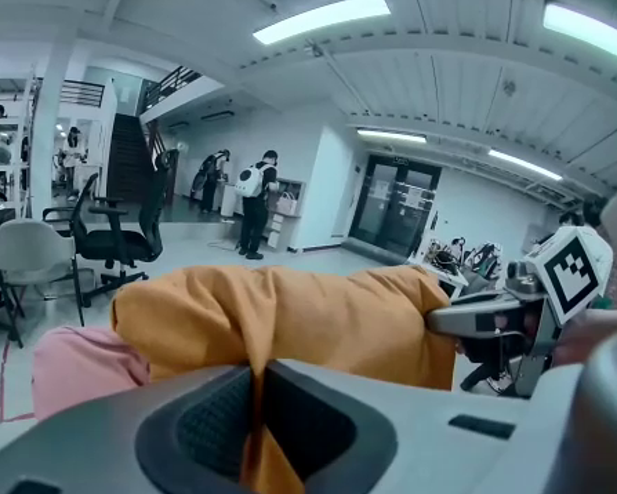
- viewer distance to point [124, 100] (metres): 5.0
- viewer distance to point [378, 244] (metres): 5.6
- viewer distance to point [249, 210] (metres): 2.9
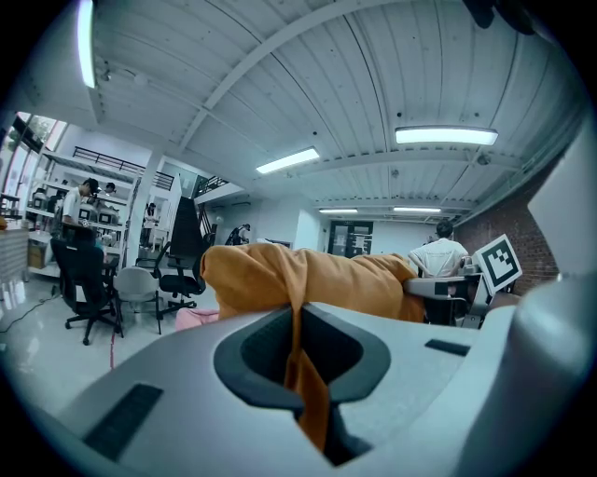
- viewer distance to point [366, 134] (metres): 1.6
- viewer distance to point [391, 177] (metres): 2.5
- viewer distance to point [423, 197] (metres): 2.9
